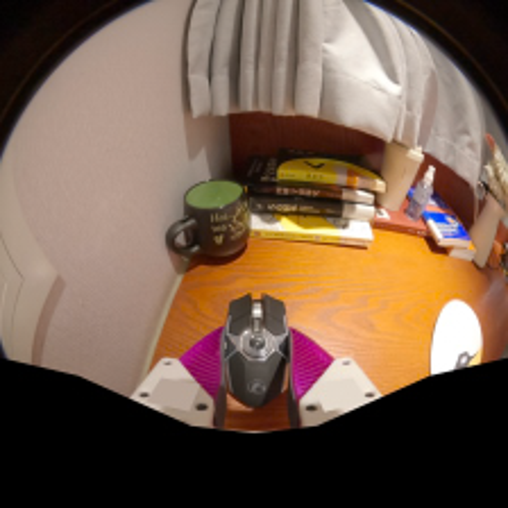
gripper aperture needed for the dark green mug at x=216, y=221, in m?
0.086
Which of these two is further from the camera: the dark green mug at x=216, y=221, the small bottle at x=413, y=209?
small bottle
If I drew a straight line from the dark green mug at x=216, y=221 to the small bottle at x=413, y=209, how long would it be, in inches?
15.9
